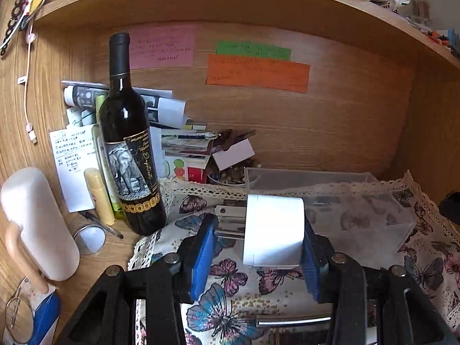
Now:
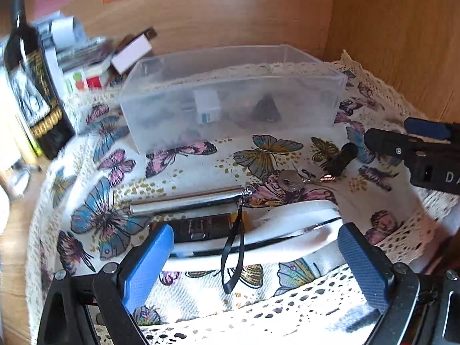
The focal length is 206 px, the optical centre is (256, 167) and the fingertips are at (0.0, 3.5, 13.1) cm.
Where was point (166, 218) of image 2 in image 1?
[281, 329]
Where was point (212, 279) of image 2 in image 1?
out of view
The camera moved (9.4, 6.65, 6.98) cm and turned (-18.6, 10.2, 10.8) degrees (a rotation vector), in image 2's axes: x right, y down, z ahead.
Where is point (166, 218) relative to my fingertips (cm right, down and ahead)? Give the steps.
In image 1: (281, 329)
Lens distortion: too large to triangulate
Depth by eye ≈ 15.5 cm
Right of the camera ≈ -7.4 cm
Down from the camera ≈ 4.2 cm
Offset = (right, down, depth) − fingertips = (-7.4, 4.2, 15.5) − (0.0, 3.5, 13.1) = (-7.4, 0.7, 2.4) cm
Would the fingertips close on that exact spot? no
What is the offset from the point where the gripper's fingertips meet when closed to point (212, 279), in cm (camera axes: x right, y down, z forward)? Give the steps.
In image 1: out of view, so can't triangulate
Depth by eye ≈ 12.3 cm
Right of the camera ≈ -3.0 cm
Down from the camera ≈ 7.7 cm
Offset = (right, down, depth) − fingertips = (-3.0, 7.7, 12.3) − (0.0, 3.5, 13.1) = (-3.0, 4.2, -0.8) cm
Would the fingertips close on that exact spot? no
